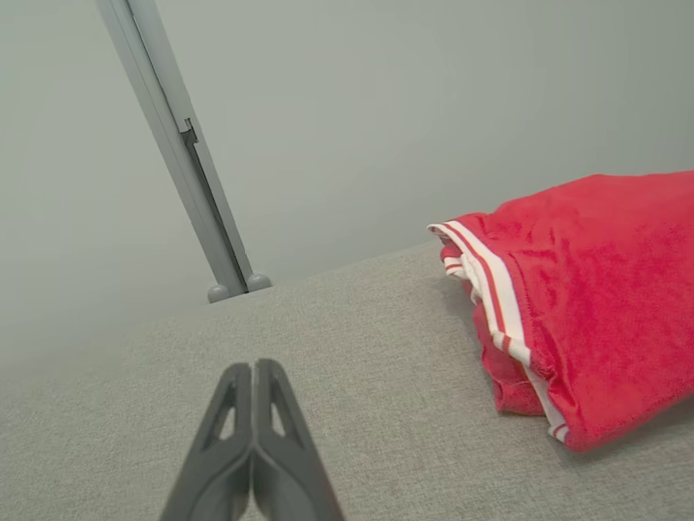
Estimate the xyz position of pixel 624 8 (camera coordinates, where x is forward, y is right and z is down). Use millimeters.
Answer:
(720, 341, -313)

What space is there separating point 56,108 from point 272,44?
1.056 feet

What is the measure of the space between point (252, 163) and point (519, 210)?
460mm

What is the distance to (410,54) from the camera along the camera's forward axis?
2.302 ft

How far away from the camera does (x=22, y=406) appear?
14.18 inches

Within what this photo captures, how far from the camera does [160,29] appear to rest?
64.2cm

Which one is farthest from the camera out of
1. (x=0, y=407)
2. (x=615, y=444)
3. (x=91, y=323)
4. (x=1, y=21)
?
(x=91, y=323)

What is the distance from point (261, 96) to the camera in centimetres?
69.2

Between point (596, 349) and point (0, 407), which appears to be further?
point (0, 407)

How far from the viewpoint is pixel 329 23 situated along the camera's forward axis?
2.203 feet

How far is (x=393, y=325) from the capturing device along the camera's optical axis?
35.6 cm

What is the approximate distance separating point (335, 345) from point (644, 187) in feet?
0.697

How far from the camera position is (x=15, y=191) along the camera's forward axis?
684 mm

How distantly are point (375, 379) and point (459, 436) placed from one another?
2.63 inches

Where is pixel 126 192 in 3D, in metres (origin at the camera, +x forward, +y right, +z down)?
(0.716, -0.345, -0.111)

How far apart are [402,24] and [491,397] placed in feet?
1.827

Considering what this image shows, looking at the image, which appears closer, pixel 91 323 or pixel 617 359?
pixel 617 359

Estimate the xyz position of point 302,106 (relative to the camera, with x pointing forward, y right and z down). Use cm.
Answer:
(70.6, -6.7, -21.5)

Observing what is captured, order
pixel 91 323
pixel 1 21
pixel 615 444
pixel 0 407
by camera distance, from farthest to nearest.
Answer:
pixel 91 323, pixel 1 21, pixel 0 407, pixel 615 444

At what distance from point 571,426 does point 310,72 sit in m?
0.590

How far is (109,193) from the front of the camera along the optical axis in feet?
2.339

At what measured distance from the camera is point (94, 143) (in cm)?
68.2
